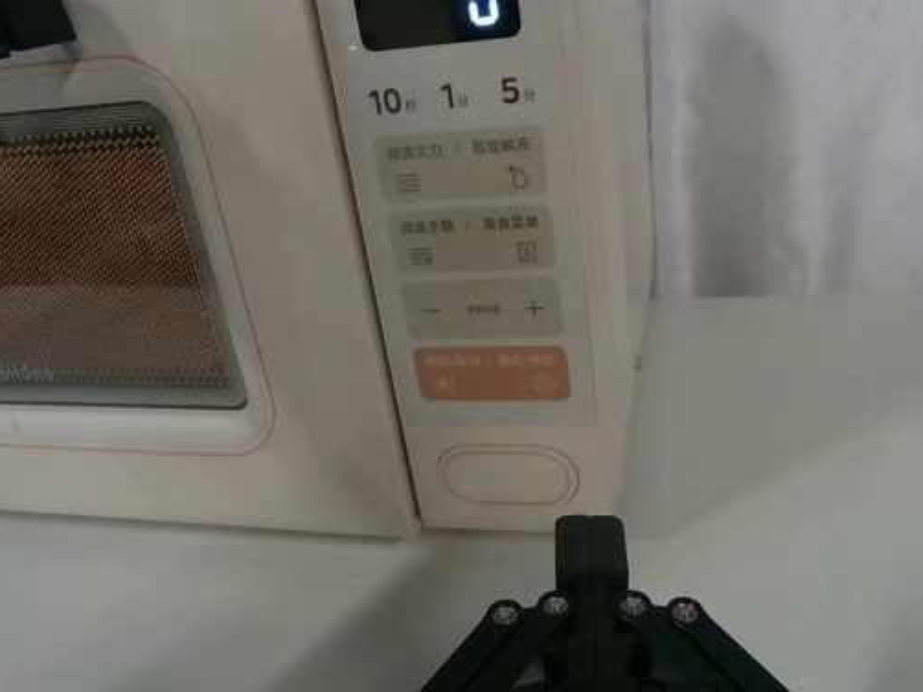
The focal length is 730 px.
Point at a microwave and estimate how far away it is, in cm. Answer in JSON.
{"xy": [489, 225], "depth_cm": 24.8}
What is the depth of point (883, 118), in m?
0.540
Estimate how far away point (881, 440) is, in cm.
35.6
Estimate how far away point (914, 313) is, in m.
0.480
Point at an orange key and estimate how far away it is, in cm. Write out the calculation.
Pixel: (491, 376)
Opposite edges: (416, 374), (567, 374)
Span in pixels = 567 − 416 = 151 px
Real span ≈ 5.8 cm
Depth = focal length × real span ÷ span in pixels = 730 × 5.8 ÷ 151 = 28.0 cm
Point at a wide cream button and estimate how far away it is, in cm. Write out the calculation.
Pixel: (506, 477)
Opposite edges: (438, 474), (578, 474)
Span in pixels = 578 − 438 = 140 px
Real span ≈ 5.7 cm
Depth = focal length × real span ÷ span in pixels = 730 × 5.7 ÷ 140 = 29.7 cm
